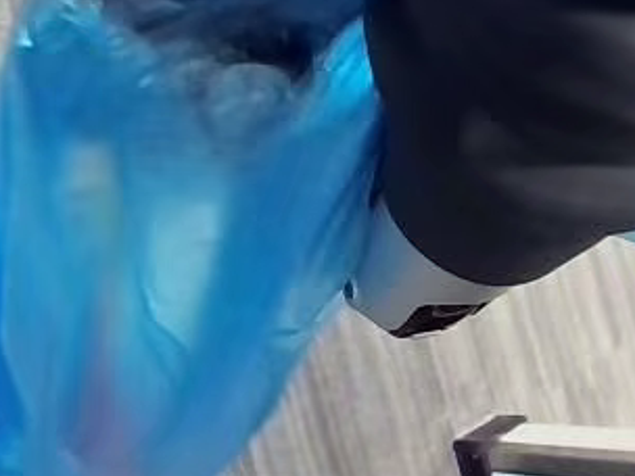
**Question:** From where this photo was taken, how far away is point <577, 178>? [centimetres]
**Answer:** 6.9 cm or so.

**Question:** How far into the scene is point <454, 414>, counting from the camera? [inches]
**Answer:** It's roughly 32.8 in from the lens.

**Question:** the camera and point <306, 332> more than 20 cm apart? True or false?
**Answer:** false

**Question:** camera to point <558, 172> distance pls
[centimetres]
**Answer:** Approximately 6.9 cm.

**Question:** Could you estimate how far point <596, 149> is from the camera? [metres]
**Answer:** Maybe 0.064 m.

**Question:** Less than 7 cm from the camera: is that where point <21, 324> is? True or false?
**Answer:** false

